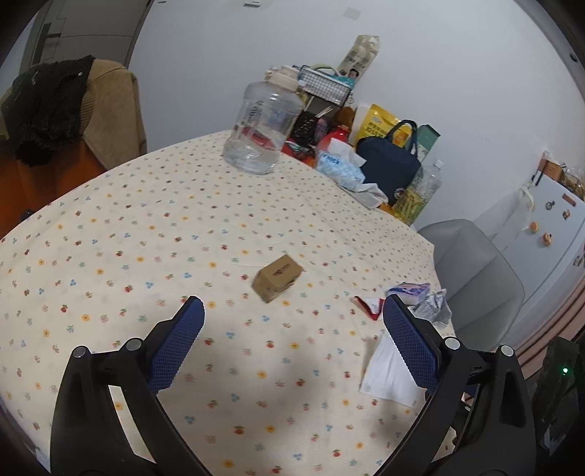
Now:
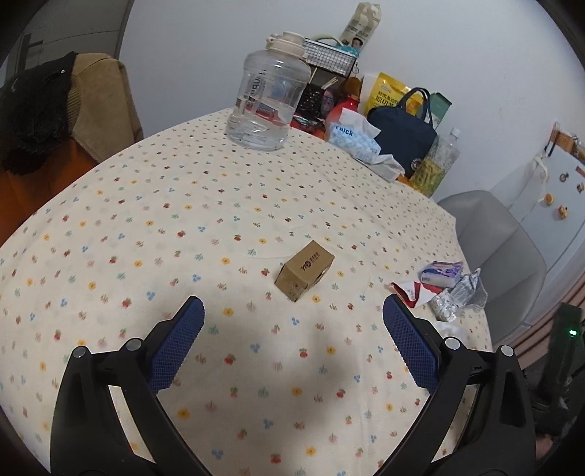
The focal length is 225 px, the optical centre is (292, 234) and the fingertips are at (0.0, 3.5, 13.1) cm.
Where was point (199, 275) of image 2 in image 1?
[190, 273]
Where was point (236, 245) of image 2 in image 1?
[222, 253]
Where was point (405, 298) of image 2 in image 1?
[368, 311]
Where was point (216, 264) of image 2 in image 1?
[205, 266]
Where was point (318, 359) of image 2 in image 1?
[283, 351]
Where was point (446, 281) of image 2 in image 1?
[411, 299]
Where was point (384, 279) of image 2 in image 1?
[350, 293]
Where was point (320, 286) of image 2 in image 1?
[290, 293]
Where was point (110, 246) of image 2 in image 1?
[117, 242]
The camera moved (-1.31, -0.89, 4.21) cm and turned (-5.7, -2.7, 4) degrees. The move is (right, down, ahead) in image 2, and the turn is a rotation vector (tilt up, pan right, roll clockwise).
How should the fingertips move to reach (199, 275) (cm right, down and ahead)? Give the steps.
Same point in image 1: (190, 273)
Lens distortion: too large to triangulate
Estimated depth: about 17.4 cm
Right of the camera: about -7.7 cm
Down from the camera: about 3.4 cm
Offset = (right, down, depth) - fingertips = (-7.7, 3.4, 17.4) - (0.0, 3.5, 13.1) = (-7.7, -0.1, 4.3) cm
Would the fingertips close on that exact spot? no
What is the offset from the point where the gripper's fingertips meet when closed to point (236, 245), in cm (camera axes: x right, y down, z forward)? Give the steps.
Same point in image 1: (222, 253)
Lens distortion: small
Without the rotation = (222, 253) rotated by (5.7, 2.7, -4) degrees = (234, 235)
Disparity in y = 235 - 245 = -10 px
Pixels from centre = 235 - 234 = 1 px
Depth = (focal length * move down - pixels from centre * move ahead) / disparity = (225 * (-0.89) - 1 * 4.21) / (-10) = (-200.25 - 4.21) / (-10) = -204.46 / (-10) = 20.4 cm
Right of the camera = (x - centre x) * depth / focal length = (236 - 292) * 20.4 / 225 = -5.1 cm
Down from the camera = (y - centre y) * depth / focal length = (245 - 234) * 20.4 / 225 = 1.0 cm
Offset = (right, down, depth) - fingertips = (-5.1, 1.0, 20.4) - (0.0, 3.5, 13.1) = (-5.1, -2.5, 7.3) cm
Would the fingertips close on that exact spot? no
